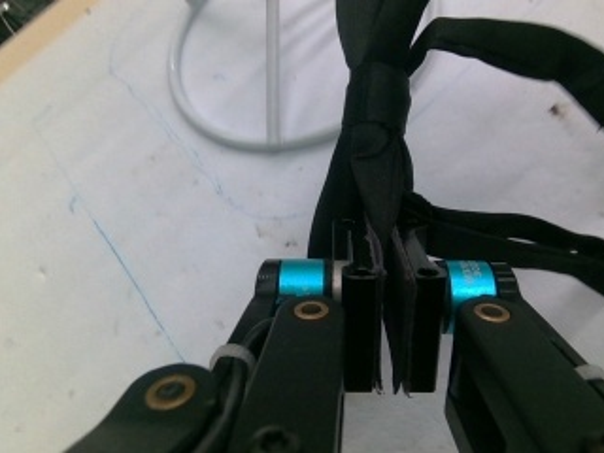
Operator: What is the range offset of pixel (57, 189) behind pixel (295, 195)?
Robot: Close to 4.4 cm.
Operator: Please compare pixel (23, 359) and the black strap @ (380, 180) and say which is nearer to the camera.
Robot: The closer one is the black strap @ (380, 180).
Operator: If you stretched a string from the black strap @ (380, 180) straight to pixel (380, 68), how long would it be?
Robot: Roughly 2.5 cm.
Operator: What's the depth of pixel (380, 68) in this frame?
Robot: Pixel (380, 68) sits about 9.1 cm away.
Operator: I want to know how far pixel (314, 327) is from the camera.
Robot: Somewhere near 6.4 cm.
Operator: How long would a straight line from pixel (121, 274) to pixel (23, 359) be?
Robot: Looks like 5.5 cm.
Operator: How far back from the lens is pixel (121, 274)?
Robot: Somewhere near 18.7 cm.
